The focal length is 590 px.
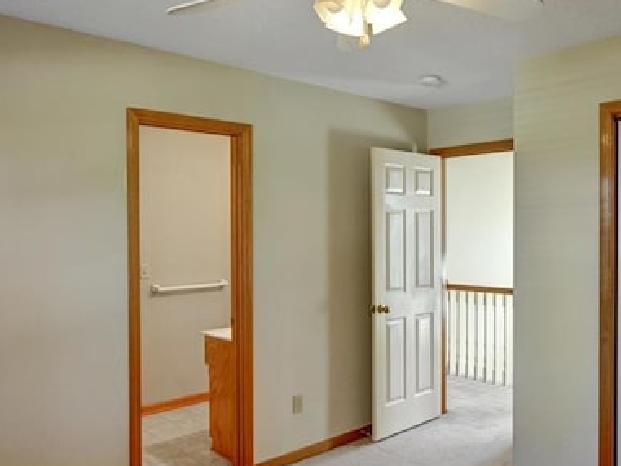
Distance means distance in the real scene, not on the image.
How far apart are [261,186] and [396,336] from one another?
1.45 metres

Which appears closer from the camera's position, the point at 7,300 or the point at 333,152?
the point at 7,300

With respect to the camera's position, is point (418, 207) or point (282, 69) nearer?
point (282, 69)

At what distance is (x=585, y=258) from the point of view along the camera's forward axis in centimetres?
289

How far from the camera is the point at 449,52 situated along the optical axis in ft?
10.1

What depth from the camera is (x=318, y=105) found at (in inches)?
155

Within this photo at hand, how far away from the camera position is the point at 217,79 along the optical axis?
3445 mm

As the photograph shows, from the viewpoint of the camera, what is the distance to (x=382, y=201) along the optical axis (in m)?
4.02

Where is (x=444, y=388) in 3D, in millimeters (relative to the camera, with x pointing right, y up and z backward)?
(1068, -1241, -4617)

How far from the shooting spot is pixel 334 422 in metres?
4.01

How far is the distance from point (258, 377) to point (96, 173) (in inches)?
58.5

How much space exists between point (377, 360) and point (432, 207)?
123 centimetres

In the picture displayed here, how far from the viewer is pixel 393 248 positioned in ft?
13.5

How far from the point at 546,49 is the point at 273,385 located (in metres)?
2.48

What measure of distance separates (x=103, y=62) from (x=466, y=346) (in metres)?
4.33

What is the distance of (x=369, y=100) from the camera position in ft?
13.9

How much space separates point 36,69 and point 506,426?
12.3 ft

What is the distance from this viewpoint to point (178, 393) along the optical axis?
17.0ft

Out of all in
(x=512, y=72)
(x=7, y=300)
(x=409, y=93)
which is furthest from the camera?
(x=409, y=93)

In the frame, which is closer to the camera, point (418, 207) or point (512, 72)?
point (512, 72)

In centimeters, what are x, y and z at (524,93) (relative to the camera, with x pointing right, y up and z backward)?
(118, 77, -318)

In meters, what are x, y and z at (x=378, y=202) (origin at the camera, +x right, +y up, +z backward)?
(0.47, 0.20, -4.00)

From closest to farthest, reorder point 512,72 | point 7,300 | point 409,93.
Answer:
point 7,300, point 512,72, point 409,93
